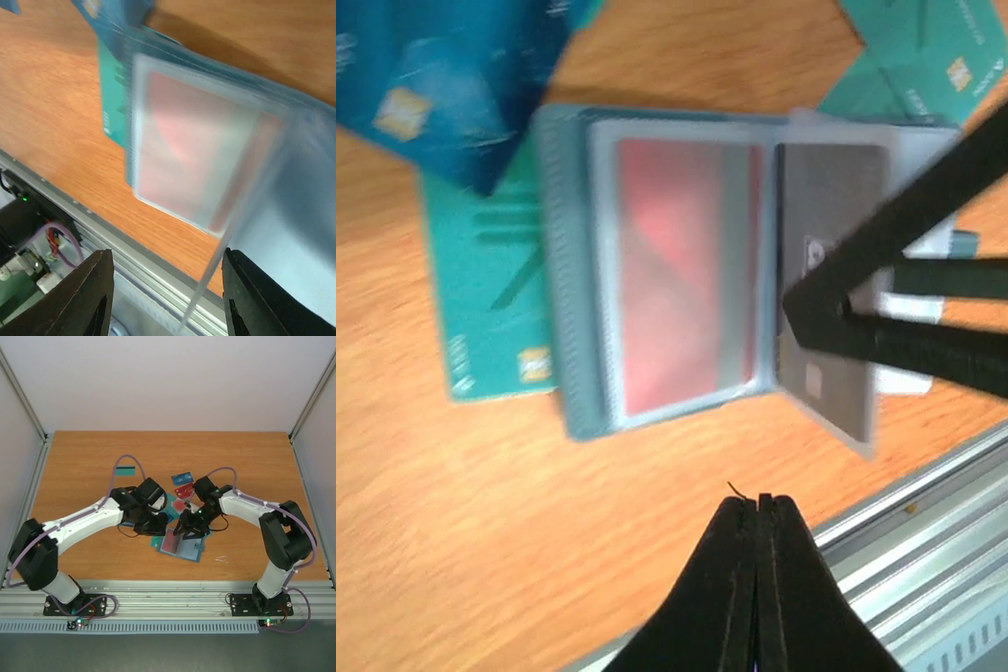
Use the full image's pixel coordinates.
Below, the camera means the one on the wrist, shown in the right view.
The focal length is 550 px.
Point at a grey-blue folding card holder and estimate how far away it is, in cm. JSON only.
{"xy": [568, 279], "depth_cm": 16.6}
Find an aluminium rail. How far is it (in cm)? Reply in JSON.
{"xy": [969, 492], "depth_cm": 30.2}
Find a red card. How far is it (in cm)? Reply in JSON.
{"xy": [687, 275], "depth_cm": 17.6}
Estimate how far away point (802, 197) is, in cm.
17.8
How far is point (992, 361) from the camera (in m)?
0.102
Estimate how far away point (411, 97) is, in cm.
14.2
